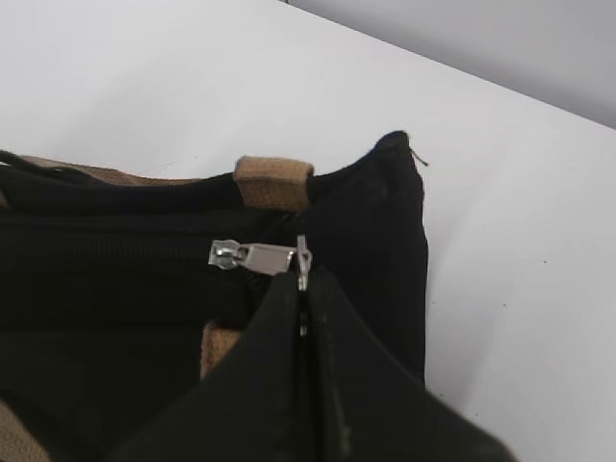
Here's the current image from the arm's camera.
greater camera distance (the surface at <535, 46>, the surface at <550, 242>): The surface at <535, 46>.
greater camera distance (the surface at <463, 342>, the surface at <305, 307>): The surface at <463, 342>.
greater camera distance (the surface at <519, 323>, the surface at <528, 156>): The surface at <528, 156>.
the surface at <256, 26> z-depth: 44.0cm.
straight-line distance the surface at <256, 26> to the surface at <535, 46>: 23.9cm.
